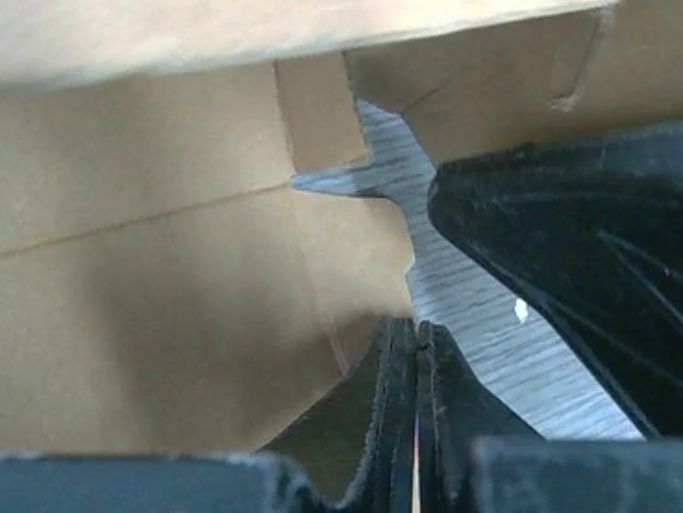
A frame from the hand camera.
Depth-wise, of the point at (321, 293) and the point at (395, 382), the nearer is the point at (395, 382).
Of the point at (574, 378) and the point at (100, 358), the one with the larger depth is the point at (574, 378).
Of the point at (559, 223) and the point at (54, 130), the more distant from the viewpoint is the point at (54, 130).
The estimated depth of the point at (4, 295) from the camera is 13 cm.
Straight-line distance, the point at (54, 130) to the point at (321, 293): 6 cm.
